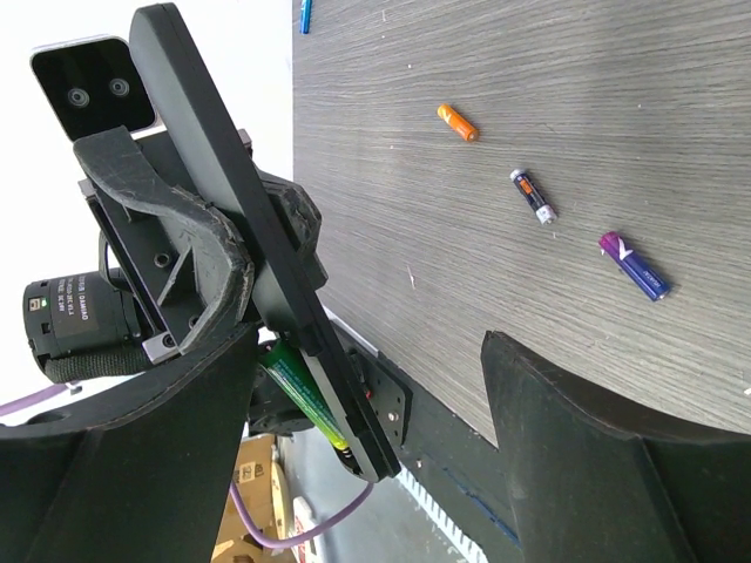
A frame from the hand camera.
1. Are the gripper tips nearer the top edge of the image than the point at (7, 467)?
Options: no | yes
yes
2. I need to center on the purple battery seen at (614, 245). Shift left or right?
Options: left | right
right
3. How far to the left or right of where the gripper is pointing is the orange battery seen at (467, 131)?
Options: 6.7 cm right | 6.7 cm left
6.7 cm right
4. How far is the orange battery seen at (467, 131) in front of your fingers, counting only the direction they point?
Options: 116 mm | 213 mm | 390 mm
213 mm
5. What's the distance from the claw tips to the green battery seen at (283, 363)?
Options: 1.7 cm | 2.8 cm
2.8 cm
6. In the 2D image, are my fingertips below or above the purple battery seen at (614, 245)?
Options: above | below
below
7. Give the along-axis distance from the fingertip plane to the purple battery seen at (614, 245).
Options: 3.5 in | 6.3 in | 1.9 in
3.5 in
